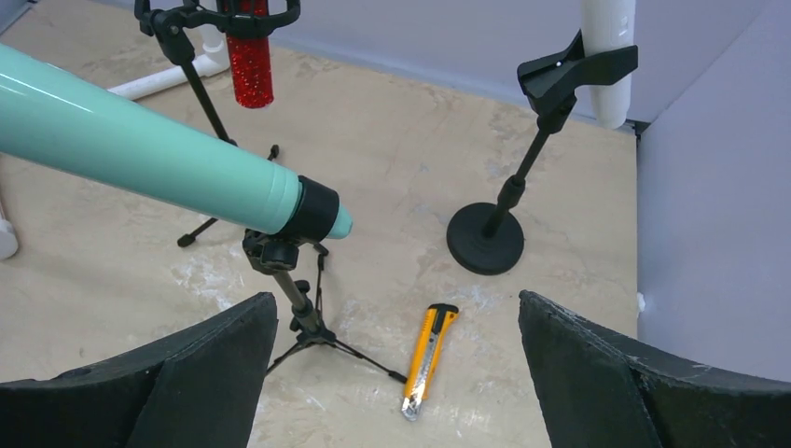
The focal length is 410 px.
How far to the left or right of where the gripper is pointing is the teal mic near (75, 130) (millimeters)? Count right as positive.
-105
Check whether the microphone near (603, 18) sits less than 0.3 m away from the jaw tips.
yes
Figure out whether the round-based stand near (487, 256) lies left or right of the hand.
right
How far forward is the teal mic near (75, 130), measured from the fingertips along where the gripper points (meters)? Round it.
0.03
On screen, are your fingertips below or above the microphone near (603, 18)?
below
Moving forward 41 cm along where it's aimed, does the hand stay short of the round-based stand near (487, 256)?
no
